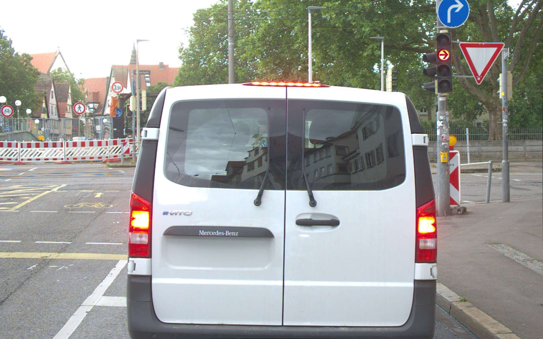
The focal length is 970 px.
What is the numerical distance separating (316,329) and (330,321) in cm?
9

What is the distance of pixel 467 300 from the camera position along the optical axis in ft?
29.1

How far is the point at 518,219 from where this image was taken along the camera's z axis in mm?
16806

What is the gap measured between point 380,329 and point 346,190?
82 centimetres

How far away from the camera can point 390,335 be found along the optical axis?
549 centimetres

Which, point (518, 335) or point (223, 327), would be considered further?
point (518, 335)

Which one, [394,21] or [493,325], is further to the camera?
[394,21]

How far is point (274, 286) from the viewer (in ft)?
18.0

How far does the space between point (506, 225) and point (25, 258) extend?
8.02 meters

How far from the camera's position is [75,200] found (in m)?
20.5

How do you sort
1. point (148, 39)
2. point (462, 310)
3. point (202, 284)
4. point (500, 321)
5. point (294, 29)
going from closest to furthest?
point (202, 284) → point (500, 321) → point (462, 310) → point (148, 39) → point (294, 29)

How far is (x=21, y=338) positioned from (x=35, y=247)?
556cm

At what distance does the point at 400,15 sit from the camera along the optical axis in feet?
137

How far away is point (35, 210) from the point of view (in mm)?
18244

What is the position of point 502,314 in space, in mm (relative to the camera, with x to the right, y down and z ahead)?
(1960, 1241, 8136)

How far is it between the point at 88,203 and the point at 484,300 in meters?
12.5

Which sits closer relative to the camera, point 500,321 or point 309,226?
point 309,226

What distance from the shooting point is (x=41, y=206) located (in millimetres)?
19232

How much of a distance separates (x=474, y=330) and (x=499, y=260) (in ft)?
13.0

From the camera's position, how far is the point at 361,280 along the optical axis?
5455mm

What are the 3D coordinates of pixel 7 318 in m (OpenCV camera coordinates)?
(-2.24, 1.29, 8.28)

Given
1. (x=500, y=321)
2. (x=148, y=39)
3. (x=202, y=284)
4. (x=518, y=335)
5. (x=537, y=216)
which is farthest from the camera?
(x=148, y=39)

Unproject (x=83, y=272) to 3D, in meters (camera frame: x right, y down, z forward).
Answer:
(-2.09, 1.18, 10.87)
